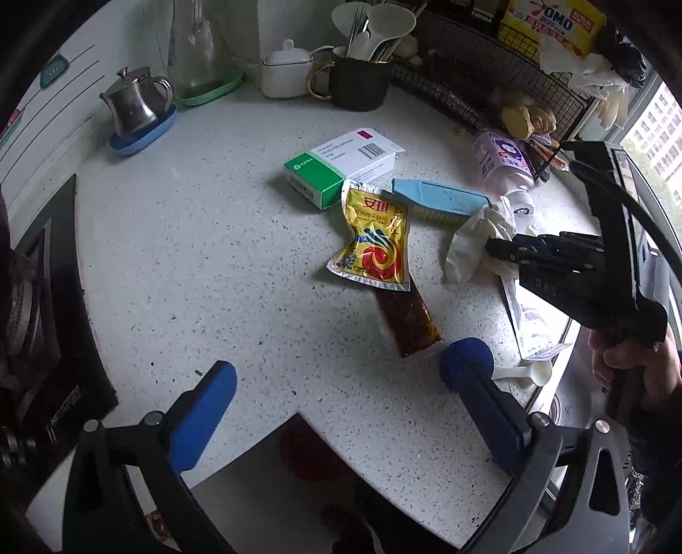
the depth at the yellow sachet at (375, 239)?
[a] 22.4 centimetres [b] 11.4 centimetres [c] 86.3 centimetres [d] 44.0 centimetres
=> [a]
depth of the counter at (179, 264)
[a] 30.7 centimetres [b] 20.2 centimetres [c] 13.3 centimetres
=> [b]
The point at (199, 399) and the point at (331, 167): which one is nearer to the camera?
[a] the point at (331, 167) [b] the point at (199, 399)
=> [b]
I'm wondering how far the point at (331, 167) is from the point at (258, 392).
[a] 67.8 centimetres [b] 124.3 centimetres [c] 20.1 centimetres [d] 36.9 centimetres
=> [c]
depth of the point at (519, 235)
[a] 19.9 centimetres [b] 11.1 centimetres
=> [a]
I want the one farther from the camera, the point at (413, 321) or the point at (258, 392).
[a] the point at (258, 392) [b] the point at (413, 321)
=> [b]
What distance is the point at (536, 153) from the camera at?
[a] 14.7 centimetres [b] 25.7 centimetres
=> [b]
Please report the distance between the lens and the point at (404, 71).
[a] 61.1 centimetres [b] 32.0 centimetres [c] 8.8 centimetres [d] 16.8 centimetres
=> [b]
